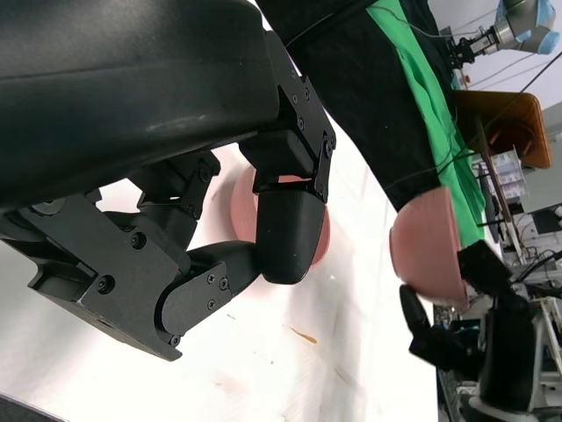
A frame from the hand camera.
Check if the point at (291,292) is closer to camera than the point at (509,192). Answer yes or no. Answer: yes
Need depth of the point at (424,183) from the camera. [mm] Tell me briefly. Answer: In this image, the depth of the point at (424,183) is roughly 975 millimetres.
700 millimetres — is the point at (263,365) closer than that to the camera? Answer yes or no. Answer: yes
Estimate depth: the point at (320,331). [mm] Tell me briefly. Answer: Measured from the camera, the point at (320,331) is 405 millimetres away.
